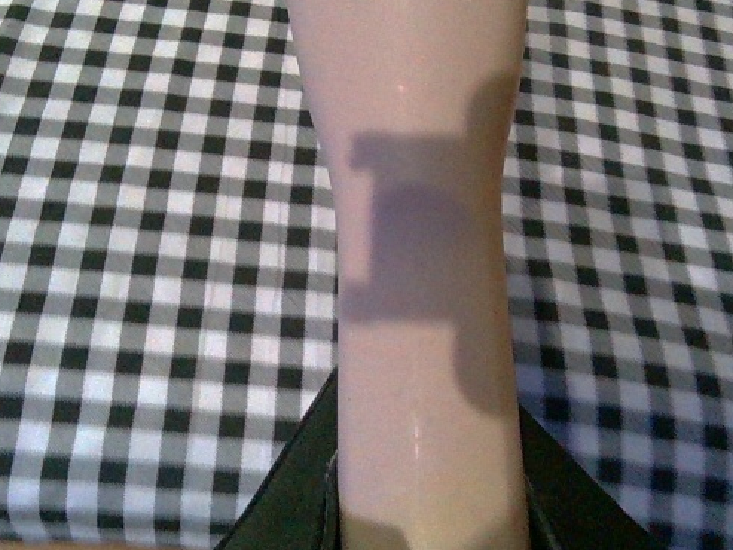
The straight-line distance between point (x=24, y=437) and the pink brush located at (x=403, y=66) is 212 mm.
The distance from point (x=61, y=76) to point (x=305, y=445) is 270 mm.
The depth of the pink brush located at (x=403, y=66) is 81 mm.
Relative to the camera, point (x=675, y=237) sits at a depth of 268 mm.
The range from the camera to point (x=109, y=162) is 266 mm.
